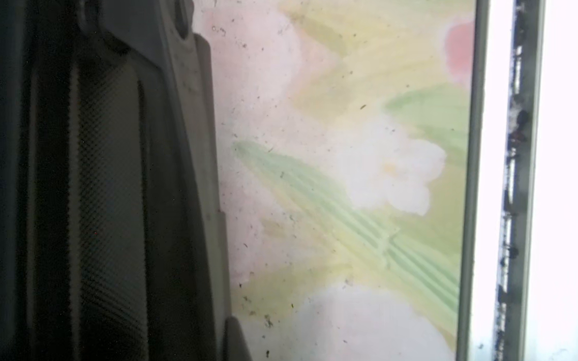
Work out how far pixel (23, 38) is from the camera's viewpoint. In centimetres, please. Tell me briefly. Answer: 5.7cm from the camera.
What's the range from the camera to pixel (13, 103), in centimetres? Tell me briefly. Answer: Roughly 5.8cm.
What distance is pixel (316, 235) from the camera at, in centimetres? Tell me briefly. Answer: Somewhere near 18.4cm.
How far into the scene is pixel (427, 145), counting from the camera, in centimetres? Answer in a sentence. Answer: I'd say 17.4cm.
Is pixel (290, 182) at a shallower depth than pixel (18, 45)? Return a boolean. Answer: False
